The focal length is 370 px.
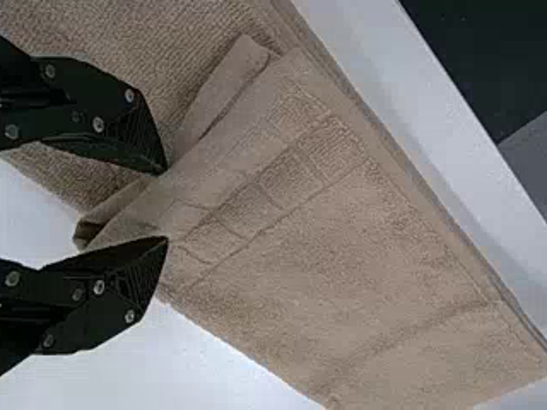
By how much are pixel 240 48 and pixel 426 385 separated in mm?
307

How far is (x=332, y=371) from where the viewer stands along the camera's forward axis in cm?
30.9

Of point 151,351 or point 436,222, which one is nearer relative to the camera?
point 436,222

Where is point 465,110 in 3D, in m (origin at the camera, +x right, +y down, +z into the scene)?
(0.111, -0.055, 0.207)

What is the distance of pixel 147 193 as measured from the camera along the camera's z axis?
0.209 m

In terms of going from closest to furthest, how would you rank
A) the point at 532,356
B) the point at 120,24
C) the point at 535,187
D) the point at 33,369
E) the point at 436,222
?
1. the point at 120,24
2. the point at 436,222
3. the point at 532,356
4. the point at 33,369
5. the point at 535,187

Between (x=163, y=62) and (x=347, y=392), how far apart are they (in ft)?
0.970

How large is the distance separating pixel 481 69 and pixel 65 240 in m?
0.690

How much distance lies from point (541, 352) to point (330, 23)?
28.5cm

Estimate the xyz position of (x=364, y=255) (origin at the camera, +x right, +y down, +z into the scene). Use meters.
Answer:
(0.061, 0.034, 0.245)

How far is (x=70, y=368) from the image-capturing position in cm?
31.9

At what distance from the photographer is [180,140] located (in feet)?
0.662

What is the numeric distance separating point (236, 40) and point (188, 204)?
9.1 cm

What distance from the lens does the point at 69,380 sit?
1.072ft

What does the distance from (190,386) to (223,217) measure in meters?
0.192

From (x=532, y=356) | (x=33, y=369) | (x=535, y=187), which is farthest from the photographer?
(x=535, y=187)

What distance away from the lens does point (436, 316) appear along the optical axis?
0.899ft

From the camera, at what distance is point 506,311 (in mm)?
258

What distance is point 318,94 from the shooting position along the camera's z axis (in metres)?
0.187

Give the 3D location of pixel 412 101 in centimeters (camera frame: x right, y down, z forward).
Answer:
(7.9, -5.9, 20.5)

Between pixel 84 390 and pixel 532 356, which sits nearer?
pixel 532 356

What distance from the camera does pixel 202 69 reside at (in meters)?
0.191

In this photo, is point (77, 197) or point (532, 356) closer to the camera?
point (77, 197)
